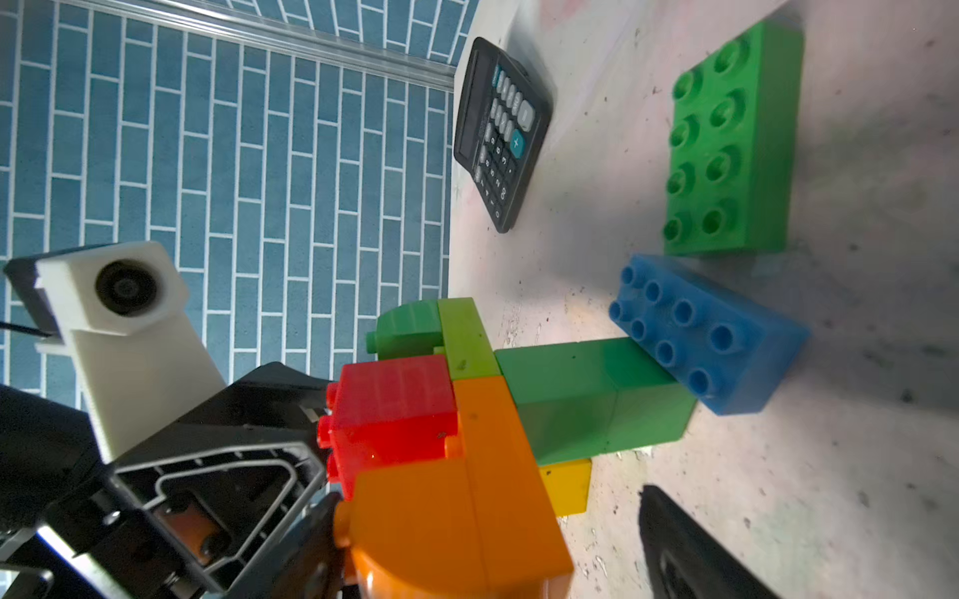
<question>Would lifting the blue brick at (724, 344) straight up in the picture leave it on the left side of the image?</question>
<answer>no</answer>
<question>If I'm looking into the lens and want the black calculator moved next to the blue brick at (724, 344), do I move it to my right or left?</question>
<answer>left</answer>
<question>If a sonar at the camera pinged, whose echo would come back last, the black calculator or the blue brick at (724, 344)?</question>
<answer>the black calculator</answer>
